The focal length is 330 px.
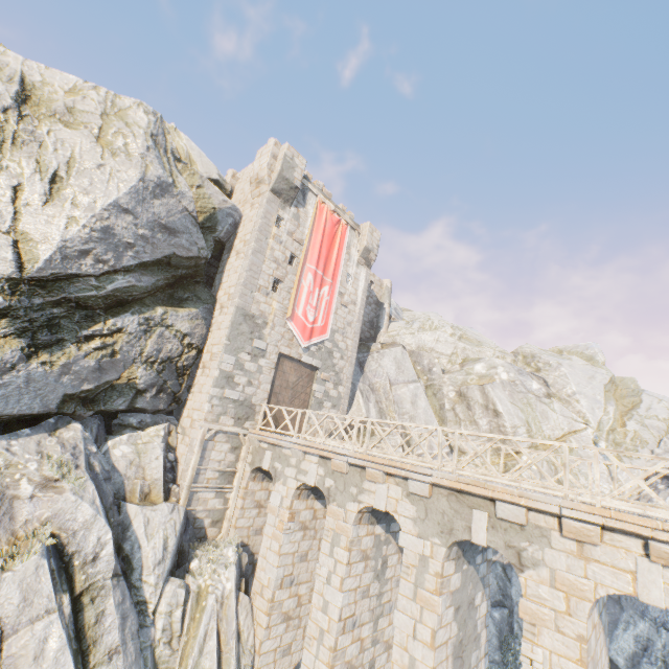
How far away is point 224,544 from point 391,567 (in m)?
6.52

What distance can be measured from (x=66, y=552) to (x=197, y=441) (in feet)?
17.0

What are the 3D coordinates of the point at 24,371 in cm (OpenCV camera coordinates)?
(-898, 107, 969)

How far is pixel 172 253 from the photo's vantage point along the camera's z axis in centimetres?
1431

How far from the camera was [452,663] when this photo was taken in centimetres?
874

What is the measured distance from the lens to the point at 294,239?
18406mm

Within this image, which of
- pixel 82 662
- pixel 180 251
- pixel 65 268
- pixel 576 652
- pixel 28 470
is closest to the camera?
pixel 576 652

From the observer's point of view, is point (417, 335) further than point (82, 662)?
Yes

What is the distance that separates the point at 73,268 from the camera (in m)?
10.6

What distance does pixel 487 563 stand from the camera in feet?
36.0

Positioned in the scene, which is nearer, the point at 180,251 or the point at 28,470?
the point at 28,470

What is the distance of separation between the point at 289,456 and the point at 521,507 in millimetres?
8480

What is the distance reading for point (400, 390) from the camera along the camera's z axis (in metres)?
24.6

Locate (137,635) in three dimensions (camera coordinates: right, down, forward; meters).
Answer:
(-5.61, 8.56, 9.53)

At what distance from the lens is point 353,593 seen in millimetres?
10547

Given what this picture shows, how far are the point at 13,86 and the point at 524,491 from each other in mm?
20884

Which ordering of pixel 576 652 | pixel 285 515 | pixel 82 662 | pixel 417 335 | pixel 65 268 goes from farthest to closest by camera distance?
pixel 417 335 > pixel 285 515 > pixel 65 268 > pixel 82 662 > pixel 576 652

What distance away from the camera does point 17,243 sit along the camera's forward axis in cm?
968

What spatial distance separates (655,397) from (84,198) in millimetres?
37611

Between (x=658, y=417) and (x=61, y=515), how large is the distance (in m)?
34.7

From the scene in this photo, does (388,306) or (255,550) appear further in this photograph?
(388,306)

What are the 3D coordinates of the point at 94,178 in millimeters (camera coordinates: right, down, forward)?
(-8449, -5504, 11781)

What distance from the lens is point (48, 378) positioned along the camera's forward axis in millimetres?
10273
